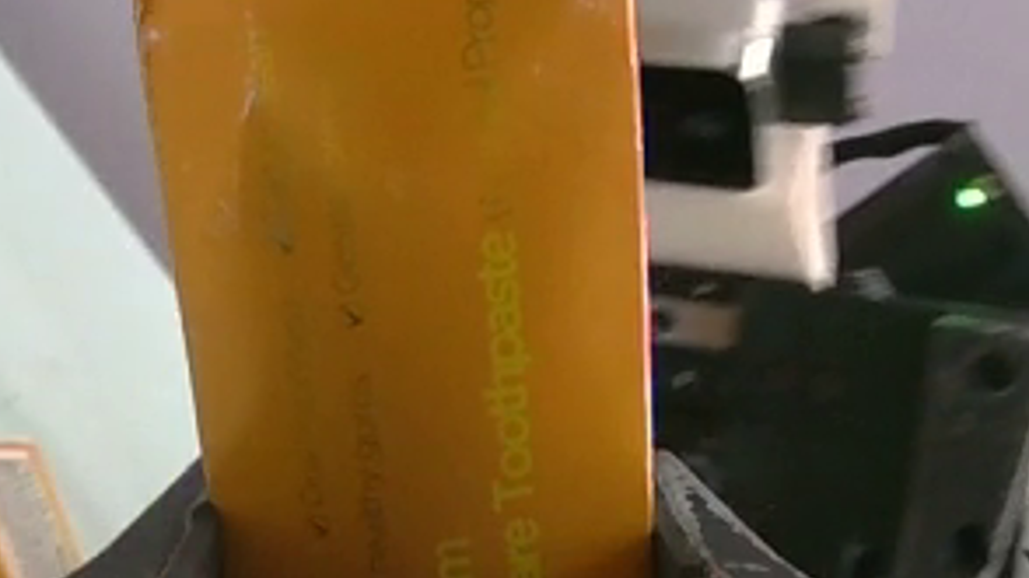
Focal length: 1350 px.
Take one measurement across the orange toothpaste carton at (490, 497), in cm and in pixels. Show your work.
Physical span ≈ 3.7 cm
Edges: (221, 515), (648, 487)
Span in pixels = sqrt((648 - 221)^2 + (515 - 487)^2) = 428 px
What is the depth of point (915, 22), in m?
0.81
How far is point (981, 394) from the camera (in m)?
0.25
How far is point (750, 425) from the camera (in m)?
0.27
